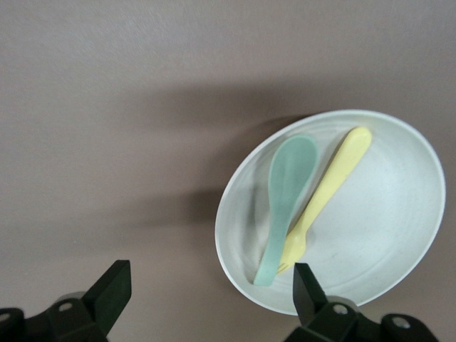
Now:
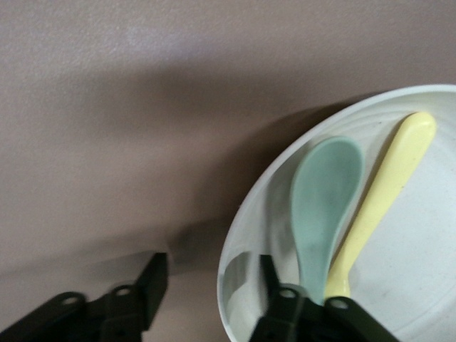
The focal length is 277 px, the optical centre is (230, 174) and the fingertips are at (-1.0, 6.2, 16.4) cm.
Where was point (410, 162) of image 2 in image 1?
[353, 159]
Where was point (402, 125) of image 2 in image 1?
[349, 134]
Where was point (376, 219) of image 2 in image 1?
[328, 195]
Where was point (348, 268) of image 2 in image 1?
[306, 229]
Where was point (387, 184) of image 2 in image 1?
[336, 172]
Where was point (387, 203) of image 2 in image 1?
[335, 185]
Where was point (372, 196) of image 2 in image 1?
[326, 179]
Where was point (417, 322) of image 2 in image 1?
[354, 280]
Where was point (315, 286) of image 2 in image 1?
[279, 234]
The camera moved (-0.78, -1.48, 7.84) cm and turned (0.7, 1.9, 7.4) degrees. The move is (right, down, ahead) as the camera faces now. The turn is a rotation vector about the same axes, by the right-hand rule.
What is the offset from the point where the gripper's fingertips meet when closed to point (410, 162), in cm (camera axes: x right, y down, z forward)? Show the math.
In image 1: (353, 159)
Lens distortion: small
With the camera's turn undone = (353, 159) rotated by (-0.7, -1.9, -7.4) degrees = (339, 148)
Parallax in x = 339 − 410 = -71 px
Pixels from centre = 339 − 230 = 109 px
Depth = (focal length × move right − pixels from centre × move ahead) ÷ parallax = (277 × (-0.78) − 109 × 7.84) ÷ (-71) = (-216.06 − 854.56) ÷ (-71) = -1070.62 ÷ (-71) = 15.1 cm
Right of the camera = (x − centre x) × depth ÷ focal length = (410 − 230) × 15.1 ÷ 277 = 9.8 cm
Down from the camera = (y − centre y) × depth ÷ focal length = (162 − 174) × 15.1 ÷ 277 = -0.7 cm
From the fingertips = (right, down, depth) − fingertips = (9.8, -0.7, 15.1) − (-1.0, 6.2, 16.4) = (10.8, -6.9, -1.3) cm
Between the fingers? no
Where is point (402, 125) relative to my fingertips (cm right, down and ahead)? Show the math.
In image 1: (349, 134)
Lens distortion: small
With the camera's turn undone = (349, 134) rotated by (-0.7, -1.9, -7.4) degrees = (332, 124)
Parallax in x = 332 − 402 = -70 px
Pixels from centre = 332 − 230 = 102 px
Depth = (focal length × move right − pixels from centre × move ahead) ÷ parallax = (277 × (-0.78) − 102 × 7.84) ÷ (-70) = (-216.06 − 799.68) ÷ (-70) = -1015.74 ÷ (-70) = 14.5 cm
Right of the camera = (x − centre x) × depth ÷ focal length = (402 − 230) × 14.5 ÷ 277 = 9.0 cm
Down from the camera = (y − centre y) × depth ÷ focal length = (125 − 174) × 14.5 ÷ 277 = -2.6 cm
From the fingertips = (right, down, depth) − fingertips = (9.0, -2.6, 14.5) − (-1.0, 6.2, 16.4) = (10.0, -8.8, -1.9) cm
Between the fingers? no
